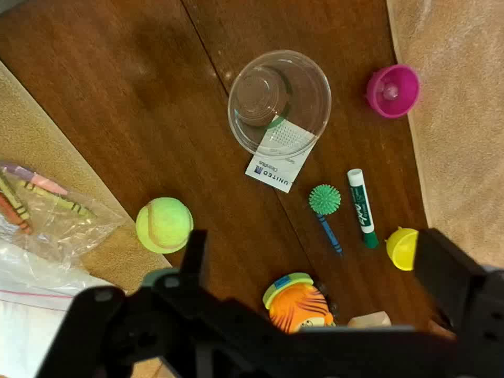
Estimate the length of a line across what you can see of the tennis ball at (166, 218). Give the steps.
Physical size: about 6.3 cm
Opposite edges: (152, 251), (175, 198)
Apparent size = sqrt((175 - 152)^2 + (251 - 198)^2) = 58 px
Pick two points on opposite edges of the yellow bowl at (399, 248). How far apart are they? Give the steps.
Physical size: about 5.8 cm
Opposite edges: (397, 268), (403, 227)
Apparent size = sqrt((403 - 397)^2 + (268 - 227)^2) = 41 px
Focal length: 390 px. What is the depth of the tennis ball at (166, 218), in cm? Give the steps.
Distance = focal length * physical size / apparent size = 390 * 6.3 / 58 = 42.4 cm
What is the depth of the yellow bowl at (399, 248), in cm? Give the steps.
Distance = focal length * physical size / apparent size = 390 * 5.8 / 41 = 55.2 cm
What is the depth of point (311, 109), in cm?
45.5
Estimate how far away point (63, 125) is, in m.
0.410
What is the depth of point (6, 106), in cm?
39.3
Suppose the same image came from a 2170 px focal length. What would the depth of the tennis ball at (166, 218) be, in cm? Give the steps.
Distance = focal length * physical size / apparent size = 2170 * 6.3 / 58 = 235.7 cm
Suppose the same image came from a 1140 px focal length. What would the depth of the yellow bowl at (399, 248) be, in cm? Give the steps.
Distance = focal length * physical size / apparent size = 1140 * 5.8 / 41 = 161.3 cm
